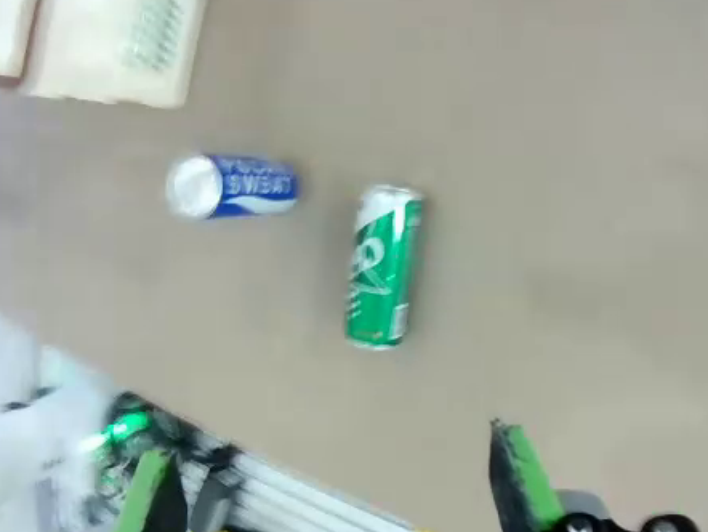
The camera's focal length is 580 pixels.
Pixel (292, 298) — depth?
Pixel (292, 298) sits about 55.7 centimetres away.

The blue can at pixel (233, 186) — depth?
The blue can at pixel (233, 186) sits about 43.0 centimetres away.

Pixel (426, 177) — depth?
Pixel (426, 177) sits about 49.2 centimetres away.

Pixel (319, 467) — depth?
Pixel (319, 467) sits about 57.2 centimetres away.

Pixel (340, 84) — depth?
Pixel (340, 84) sits about 50.8 centimetres away.

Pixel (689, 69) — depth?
Pixel (689, 69) sits about 39.9 centimetres away.

